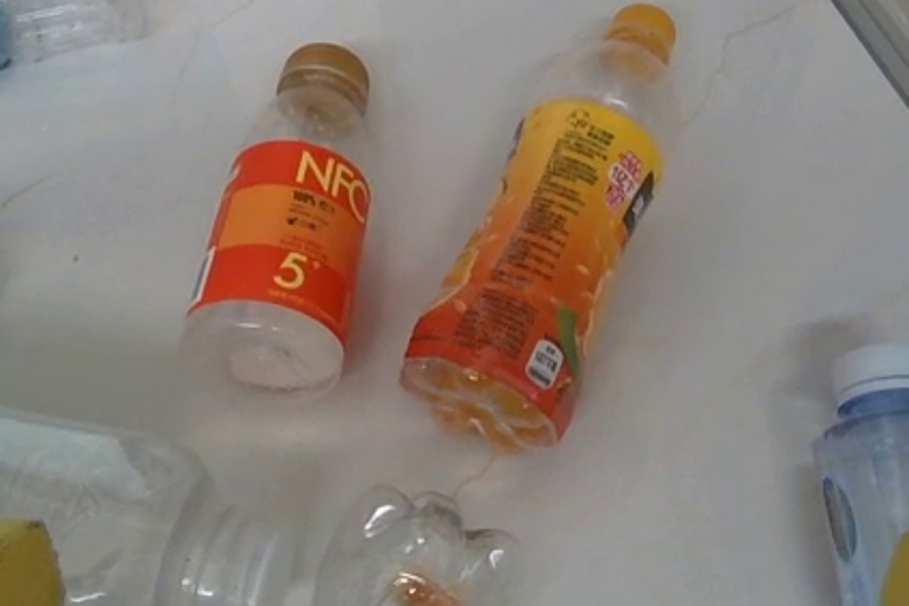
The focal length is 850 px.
[request] Turn this photo 90° to the right: does the orange NFC bottle at (279, 258) end up above or below the white-capped bottle at (901, 461)?
[reply] above
[request] If this image were mirrored top-to-bottom, would the white-capped bottle at (901, 461) then be to the left or right of the orange juice bottle at (547, 268)?
[reply] right
[request] Which direction word would guide someone correctly about where the orange NFC bottle at (279, 258) is relative to the orange juice bottle at (547, 268), right or left?
[reply] left
[request] After rotating the image 180 degrees, would the white-capped bottle at (901, 461) be shown higher than the orange juice bottle at (547, 268)?
[reply] yes
[request] Trimming the image from the bottom edge upward, which of the white-capped bottle at (901, 461) or the orange NFC bottle at (279, 258) stays visible longer?
[reply] the orange NFC bottle
